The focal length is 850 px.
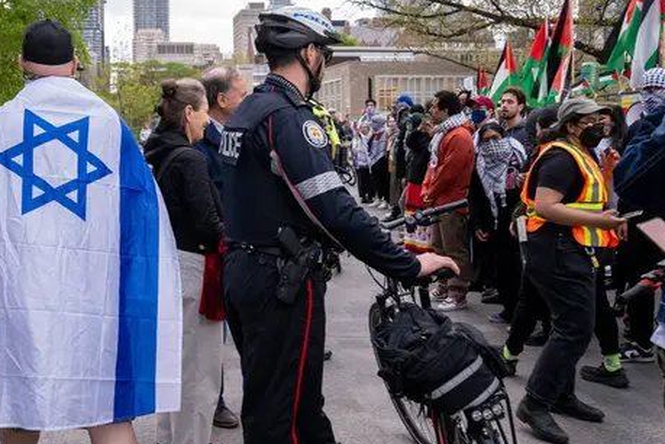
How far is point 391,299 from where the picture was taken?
4.14m

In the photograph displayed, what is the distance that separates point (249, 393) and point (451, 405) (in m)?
0.76

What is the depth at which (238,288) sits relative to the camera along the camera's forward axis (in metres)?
3.23

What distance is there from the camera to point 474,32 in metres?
17.7

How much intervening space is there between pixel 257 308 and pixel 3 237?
3.08ft

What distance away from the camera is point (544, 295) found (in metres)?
4.98

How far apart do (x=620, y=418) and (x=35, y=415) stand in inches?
142

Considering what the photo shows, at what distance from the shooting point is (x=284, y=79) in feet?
10.9

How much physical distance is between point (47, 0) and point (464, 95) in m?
13.7

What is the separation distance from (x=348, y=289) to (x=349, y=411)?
4180mm

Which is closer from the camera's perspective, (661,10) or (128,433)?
(128,433)

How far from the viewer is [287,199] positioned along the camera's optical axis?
319cm

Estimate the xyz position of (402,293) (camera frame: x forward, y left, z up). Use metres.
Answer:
(4.22, -0.35, -0.36)

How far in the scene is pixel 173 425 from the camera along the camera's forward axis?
4304 mm

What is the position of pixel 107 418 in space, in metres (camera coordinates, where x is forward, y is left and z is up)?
(3.06, 0.81, -0.71)

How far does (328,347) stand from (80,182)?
4.09 meters

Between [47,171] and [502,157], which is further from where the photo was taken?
[502,157]

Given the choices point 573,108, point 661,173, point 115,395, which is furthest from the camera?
point 573,108

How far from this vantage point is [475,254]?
337 inches

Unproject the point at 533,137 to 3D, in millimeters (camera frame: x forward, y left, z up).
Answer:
(8894, -2117, 891)

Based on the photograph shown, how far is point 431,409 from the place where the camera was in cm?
327

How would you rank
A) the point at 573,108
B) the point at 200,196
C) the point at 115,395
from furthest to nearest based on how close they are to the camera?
the point at 573,108, the point at 200,196, the point at 115,395

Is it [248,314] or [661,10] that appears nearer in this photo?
[248,314]
